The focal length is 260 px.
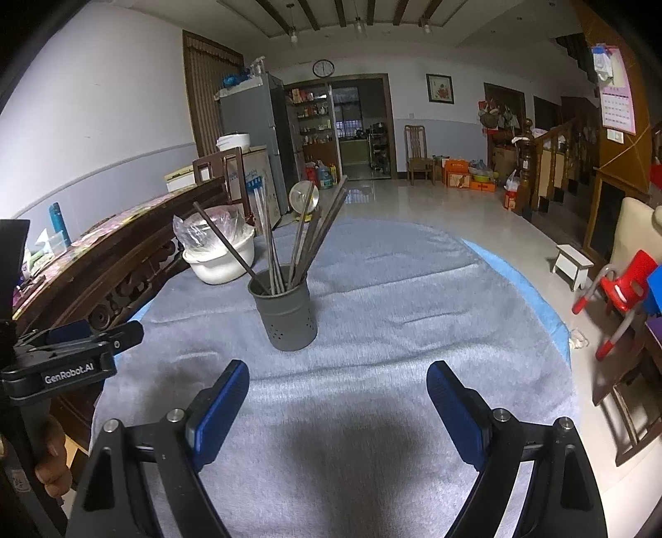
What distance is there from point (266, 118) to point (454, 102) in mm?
3408

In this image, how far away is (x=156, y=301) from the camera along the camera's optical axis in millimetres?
517

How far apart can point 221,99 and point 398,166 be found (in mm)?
3199

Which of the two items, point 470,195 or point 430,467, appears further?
point 470,195

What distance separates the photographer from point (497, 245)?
1.901 m

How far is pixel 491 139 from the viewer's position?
3526 mm

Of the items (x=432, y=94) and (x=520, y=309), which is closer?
(x=520, y=309)

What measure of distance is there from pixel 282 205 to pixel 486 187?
3.305m

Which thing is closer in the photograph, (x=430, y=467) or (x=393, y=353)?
(x=430, y=467)

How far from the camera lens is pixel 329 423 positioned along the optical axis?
0.262 metres

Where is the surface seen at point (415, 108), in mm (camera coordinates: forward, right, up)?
(3448, 1400, 3188)

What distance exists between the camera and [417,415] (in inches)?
10.04

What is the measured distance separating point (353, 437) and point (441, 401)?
0.619 ft

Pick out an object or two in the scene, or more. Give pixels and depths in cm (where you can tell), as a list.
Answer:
- small white stool [573, 262]
- round desk [534, 298]: 38.0 cm

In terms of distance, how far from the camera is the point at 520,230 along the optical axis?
6.975ft

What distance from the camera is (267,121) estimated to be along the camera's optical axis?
2290 mm

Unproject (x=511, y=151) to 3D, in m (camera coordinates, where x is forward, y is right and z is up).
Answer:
(3.244, 3.168, 2.496)

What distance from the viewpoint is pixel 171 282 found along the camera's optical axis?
0.589 metres
